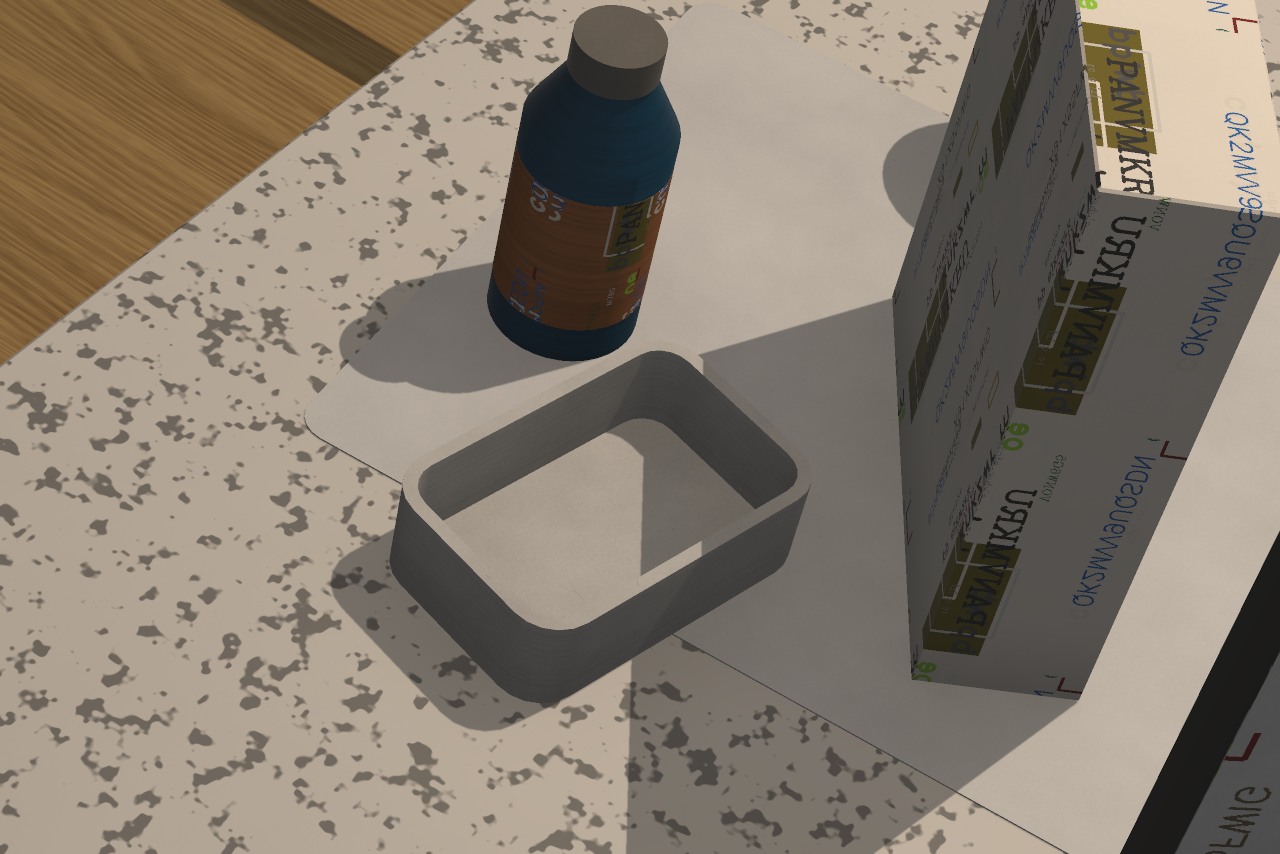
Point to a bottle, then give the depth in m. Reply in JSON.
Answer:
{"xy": [587, 191], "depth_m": 0.977}

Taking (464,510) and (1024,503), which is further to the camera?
(464,510)

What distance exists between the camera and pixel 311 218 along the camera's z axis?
1.059 metres

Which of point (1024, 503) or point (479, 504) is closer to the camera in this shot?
point (1024, 503)

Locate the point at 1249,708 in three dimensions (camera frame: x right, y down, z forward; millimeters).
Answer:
(142, 66, 723)

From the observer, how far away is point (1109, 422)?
0.878 m

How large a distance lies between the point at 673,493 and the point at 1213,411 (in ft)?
0.665

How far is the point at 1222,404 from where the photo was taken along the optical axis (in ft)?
3.522

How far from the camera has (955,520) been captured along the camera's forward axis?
932 mm

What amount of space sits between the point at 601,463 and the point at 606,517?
2.3 cm

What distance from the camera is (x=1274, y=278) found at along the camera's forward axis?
1124mm

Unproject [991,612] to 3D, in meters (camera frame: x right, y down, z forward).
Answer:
(0.107, 0.056, 0.940)

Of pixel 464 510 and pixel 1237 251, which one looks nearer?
pixel 1237 251

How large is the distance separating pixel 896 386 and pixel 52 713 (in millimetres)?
314

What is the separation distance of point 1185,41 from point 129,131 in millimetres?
1197

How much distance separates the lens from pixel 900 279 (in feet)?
3.508

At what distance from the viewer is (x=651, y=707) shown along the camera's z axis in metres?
0.941

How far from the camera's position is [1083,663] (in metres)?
0.957
